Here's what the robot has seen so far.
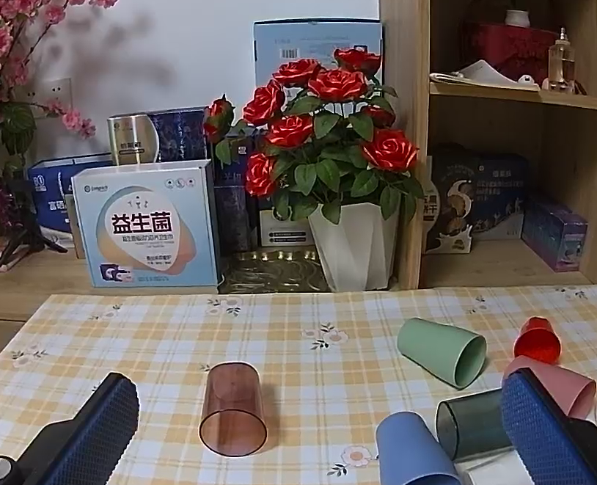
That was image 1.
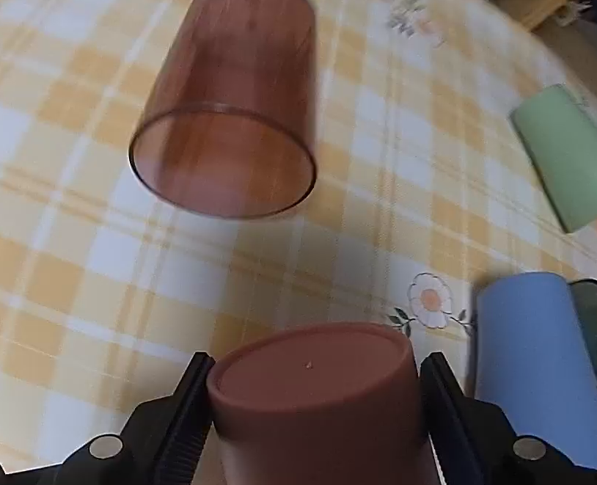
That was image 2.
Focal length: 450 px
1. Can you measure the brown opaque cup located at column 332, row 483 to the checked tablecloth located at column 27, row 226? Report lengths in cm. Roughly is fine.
14 cm
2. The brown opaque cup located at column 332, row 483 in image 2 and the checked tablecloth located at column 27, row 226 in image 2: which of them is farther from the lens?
The checked tablecloth
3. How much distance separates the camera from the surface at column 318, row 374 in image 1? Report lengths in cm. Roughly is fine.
57 cm
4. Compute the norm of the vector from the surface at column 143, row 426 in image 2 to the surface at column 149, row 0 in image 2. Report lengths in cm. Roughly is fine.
22 cm
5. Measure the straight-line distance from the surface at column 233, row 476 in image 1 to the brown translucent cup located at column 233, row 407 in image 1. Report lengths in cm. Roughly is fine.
8 cm
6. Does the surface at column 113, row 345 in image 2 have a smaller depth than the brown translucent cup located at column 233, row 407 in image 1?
Yes
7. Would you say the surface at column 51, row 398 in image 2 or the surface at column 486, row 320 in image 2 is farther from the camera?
The surface at column 486, row 320 in image 2
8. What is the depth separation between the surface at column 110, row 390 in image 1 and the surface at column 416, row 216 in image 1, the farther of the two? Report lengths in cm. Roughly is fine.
61 cm
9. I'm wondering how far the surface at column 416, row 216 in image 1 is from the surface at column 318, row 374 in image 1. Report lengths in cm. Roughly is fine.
30 cm
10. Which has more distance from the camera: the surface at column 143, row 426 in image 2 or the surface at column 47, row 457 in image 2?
The surface at column 47, row 457 in image 2
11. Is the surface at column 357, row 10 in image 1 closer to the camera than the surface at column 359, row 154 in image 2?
No
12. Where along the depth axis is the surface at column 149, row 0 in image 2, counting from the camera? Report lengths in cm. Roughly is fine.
22 cm
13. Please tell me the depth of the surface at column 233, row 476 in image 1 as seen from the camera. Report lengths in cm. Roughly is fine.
41 cm
